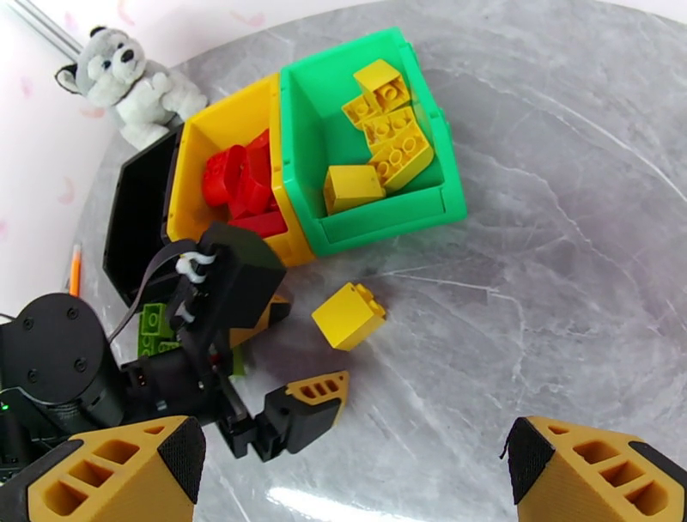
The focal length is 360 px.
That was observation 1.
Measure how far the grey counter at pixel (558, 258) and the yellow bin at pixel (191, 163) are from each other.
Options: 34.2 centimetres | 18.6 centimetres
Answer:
34.2 centimetres
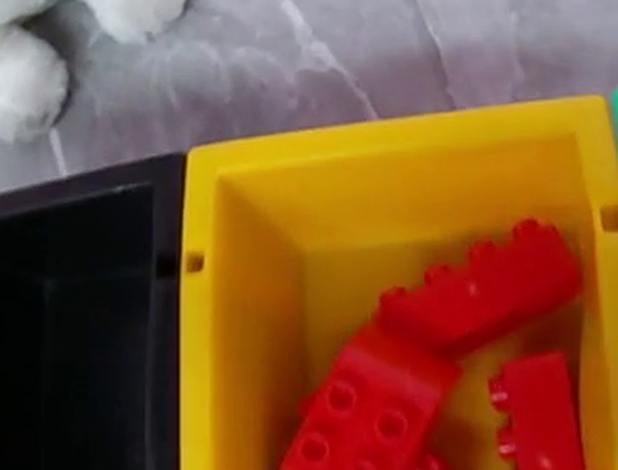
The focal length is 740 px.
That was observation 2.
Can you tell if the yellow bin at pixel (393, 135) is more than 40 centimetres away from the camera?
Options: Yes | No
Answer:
No
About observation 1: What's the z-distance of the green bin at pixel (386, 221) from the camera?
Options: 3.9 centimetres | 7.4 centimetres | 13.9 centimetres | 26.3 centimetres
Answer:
26.3 centimetres
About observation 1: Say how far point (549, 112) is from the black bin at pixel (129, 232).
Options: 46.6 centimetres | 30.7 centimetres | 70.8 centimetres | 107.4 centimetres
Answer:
46.6 centimetres
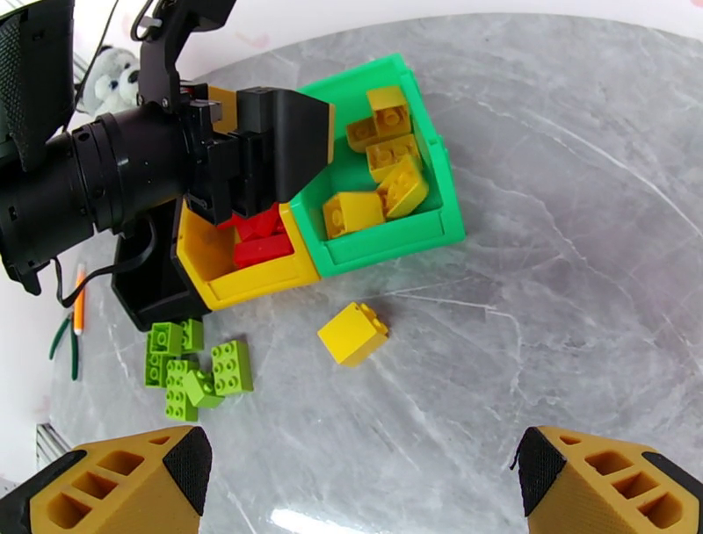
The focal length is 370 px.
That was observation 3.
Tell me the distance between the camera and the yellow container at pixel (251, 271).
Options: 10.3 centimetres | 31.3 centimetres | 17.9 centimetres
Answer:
31.3 centimetres
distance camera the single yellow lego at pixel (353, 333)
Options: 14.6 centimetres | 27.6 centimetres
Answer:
27.6 centimetres
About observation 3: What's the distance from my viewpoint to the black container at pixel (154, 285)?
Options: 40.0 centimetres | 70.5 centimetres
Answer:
40.0 centimetres
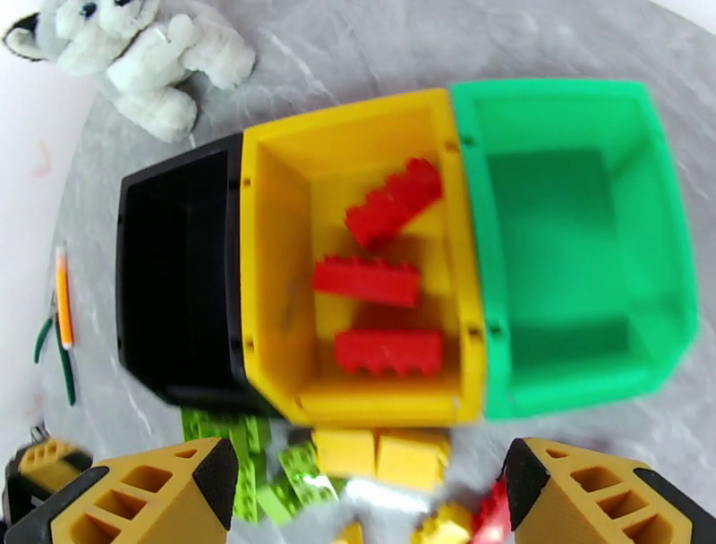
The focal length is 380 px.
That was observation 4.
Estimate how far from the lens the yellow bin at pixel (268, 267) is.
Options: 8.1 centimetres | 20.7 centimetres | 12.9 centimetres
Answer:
20.7 centimetres
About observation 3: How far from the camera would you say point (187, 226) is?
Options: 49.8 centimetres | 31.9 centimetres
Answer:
31.9 centimetres
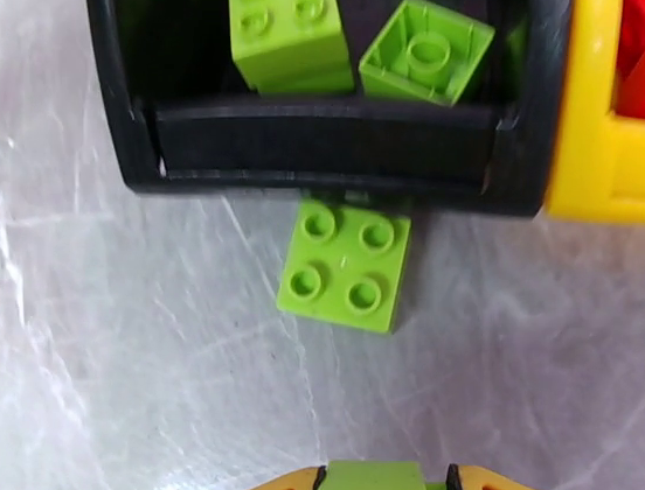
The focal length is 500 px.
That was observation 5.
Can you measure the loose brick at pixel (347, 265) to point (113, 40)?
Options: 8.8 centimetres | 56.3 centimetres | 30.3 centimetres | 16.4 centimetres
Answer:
8.8 centimetres
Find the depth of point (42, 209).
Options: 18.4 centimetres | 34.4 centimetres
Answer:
18.4 centimetres
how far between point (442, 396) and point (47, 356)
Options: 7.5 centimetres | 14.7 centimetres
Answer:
14.7 centimetres
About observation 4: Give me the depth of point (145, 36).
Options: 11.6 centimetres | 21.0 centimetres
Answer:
21.0 centimetres
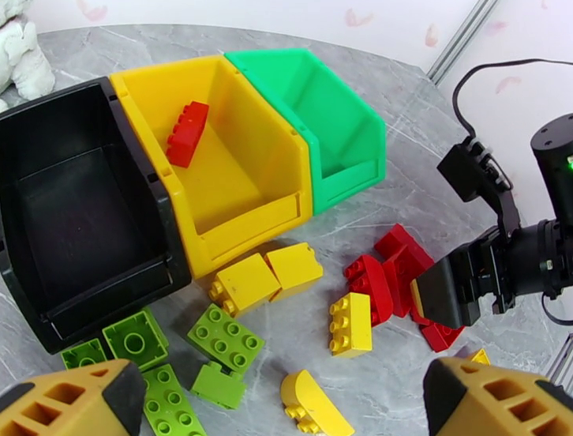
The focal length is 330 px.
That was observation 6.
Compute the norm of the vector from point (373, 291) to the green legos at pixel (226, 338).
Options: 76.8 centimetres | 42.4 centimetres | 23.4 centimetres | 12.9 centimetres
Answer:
12.9 centimetres
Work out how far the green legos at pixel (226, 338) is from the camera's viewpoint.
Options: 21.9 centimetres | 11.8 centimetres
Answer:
21.9 centimetres
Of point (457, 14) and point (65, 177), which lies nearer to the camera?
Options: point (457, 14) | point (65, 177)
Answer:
point (65, 177)
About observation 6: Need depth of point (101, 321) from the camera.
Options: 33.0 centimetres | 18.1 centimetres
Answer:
18.1 centimetres
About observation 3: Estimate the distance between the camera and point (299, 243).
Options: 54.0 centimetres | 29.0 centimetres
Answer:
29.0 centimetres
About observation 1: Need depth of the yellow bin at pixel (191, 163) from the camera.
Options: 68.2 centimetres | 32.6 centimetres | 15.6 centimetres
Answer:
32.6 centimetres
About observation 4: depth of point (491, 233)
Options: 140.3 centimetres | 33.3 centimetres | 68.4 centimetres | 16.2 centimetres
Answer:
16.2 centimetres
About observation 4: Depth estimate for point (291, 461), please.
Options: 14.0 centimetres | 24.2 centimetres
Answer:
24.2 centimetres
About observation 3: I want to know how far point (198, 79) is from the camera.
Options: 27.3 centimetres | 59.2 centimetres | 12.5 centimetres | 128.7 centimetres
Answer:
59.2 centimetres
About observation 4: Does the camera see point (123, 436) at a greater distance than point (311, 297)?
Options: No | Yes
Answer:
Yes
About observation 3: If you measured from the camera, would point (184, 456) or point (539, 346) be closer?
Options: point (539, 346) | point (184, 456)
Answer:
point (184, 456)
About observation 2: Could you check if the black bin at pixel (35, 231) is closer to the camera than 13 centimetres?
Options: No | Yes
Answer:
No
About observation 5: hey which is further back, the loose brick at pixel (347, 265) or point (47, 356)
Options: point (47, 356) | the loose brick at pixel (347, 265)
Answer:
point (47, 356)
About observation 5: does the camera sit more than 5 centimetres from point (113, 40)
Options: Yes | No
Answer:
Yes
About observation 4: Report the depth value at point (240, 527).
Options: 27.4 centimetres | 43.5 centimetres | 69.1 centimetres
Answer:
27.4 centimetres
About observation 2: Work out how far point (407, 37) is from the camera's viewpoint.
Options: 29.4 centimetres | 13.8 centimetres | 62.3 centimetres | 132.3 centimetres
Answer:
29.4 centimetres
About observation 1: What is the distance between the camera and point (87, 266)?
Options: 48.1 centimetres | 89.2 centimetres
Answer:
48.1 centimetres
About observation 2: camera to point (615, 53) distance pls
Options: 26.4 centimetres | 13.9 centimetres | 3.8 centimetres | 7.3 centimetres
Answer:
26.4 centimetres
